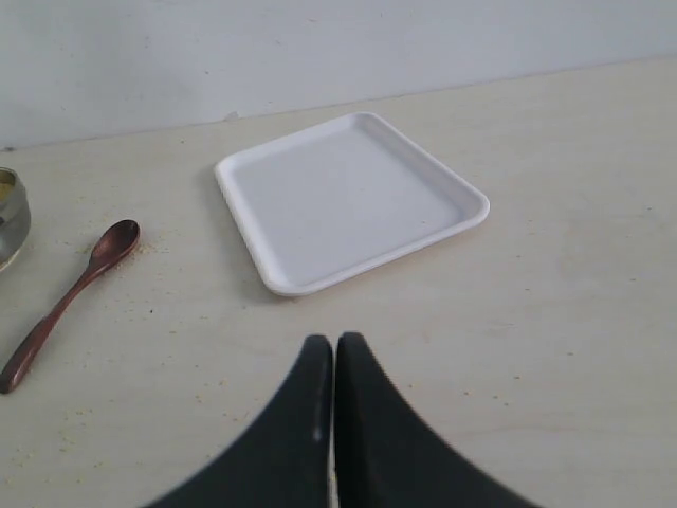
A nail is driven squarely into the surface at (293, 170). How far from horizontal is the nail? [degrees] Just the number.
89
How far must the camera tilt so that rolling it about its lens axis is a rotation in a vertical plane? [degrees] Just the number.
38
